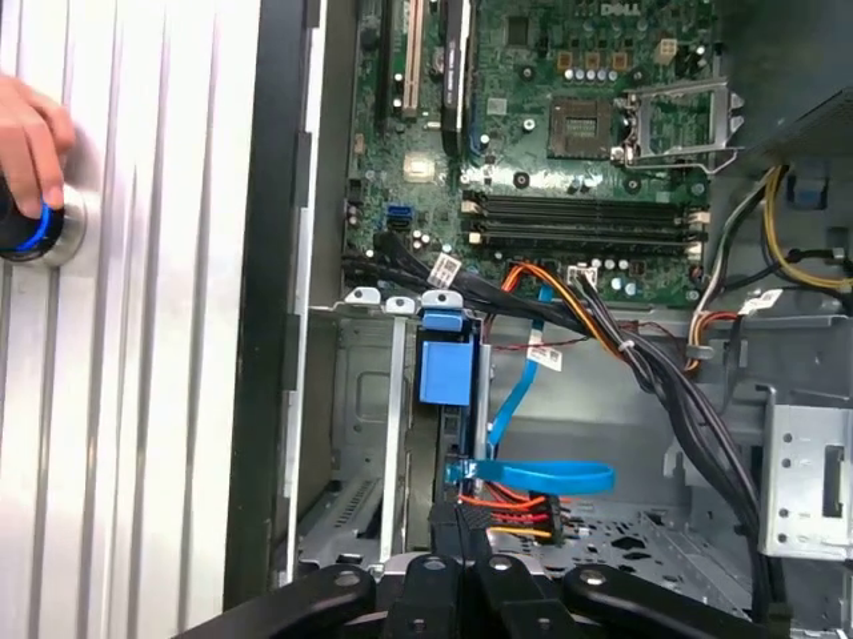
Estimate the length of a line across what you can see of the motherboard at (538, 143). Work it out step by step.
True span ≈ 21.7 cm
Edges: (353, 131), (677, 152)
Span in the image = √((677 - 353)² + (152 - 131)²) = 325 px
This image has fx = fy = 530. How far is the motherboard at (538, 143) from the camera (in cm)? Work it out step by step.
Depth = focal length · true span / span in the image = 530 · 21.7 / 325 = 35.4 cm
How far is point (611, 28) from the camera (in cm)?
35.9
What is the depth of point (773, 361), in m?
0.268
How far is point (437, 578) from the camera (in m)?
0.108
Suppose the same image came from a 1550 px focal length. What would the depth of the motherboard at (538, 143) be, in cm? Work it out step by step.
Depth = focal length · true span / span in the image = 1550 · 21.7 / 325 = 103.5 cm
